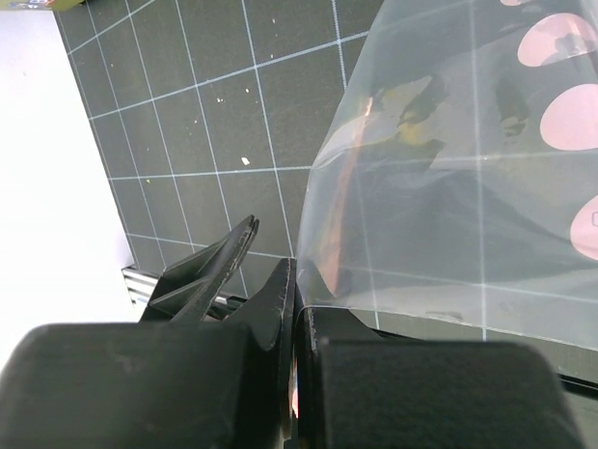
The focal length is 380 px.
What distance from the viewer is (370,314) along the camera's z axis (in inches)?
15.91

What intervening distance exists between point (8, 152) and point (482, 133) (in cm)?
70.7

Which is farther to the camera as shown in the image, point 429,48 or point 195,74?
point 195,74

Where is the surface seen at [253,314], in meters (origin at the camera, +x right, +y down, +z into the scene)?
(-0.011, 0.021, 0.087)

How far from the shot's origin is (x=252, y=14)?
1.210 ft

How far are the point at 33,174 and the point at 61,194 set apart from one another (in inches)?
2.13

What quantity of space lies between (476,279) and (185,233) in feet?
1.398

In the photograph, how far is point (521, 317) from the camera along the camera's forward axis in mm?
302

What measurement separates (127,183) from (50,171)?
147mm

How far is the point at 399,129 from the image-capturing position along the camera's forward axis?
1.032ft

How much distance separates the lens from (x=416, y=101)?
300 mm

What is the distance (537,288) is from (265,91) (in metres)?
0.306

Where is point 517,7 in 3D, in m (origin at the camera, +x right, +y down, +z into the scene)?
(0.143, -0.142, 0.241)

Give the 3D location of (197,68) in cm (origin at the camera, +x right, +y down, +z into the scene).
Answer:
(-12.0, -18.5, 44.4)

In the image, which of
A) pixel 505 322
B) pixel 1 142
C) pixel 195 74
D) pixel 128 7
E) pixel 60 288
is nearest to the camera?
pixel 505 322

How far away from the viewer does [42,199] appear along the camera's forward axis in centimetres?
66.2

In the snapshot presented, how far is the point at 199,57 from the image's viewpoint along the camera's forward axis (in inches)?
17.14

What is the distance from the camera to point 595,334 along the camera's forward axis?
27.3cm

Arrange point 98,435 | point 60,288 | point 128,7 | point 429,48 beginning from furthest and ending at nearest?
point 60,288 → point 128,7 → point 429,48 → point 98,435

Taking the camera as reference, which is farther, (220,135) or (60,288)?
(60,288)

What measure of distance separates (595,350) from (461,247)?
0.119 meters

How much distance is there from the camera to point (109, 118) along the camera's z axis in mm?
614

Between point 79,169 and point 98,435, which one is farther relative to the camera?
point 79,169
